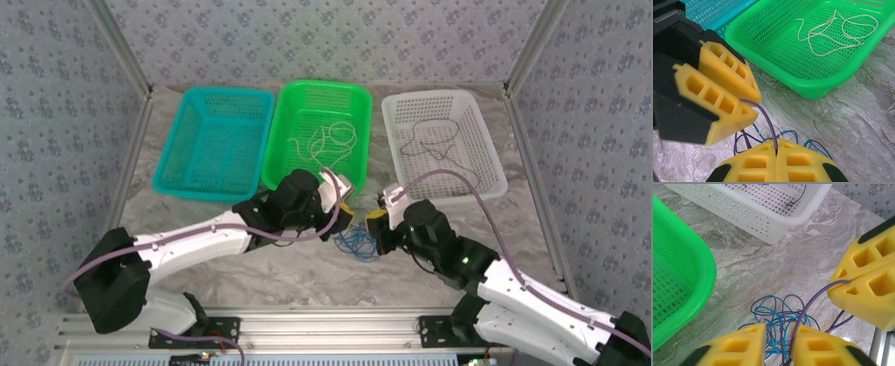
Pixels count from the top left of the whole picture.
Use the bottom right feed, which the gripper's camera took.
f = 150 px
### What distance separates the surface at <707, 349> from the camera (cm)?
about 6.1 centimeters

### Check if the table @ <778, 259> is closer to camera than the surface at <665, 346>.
no

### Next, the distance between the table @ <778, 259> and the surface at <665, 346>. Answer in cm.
about 22.2 centimeters

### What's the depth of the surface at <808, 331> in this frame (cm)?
about 7.7 centimeters

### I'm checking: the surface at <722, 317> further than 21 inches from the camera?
no

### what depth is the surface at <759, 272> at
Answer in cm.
about 27.6 centimeters

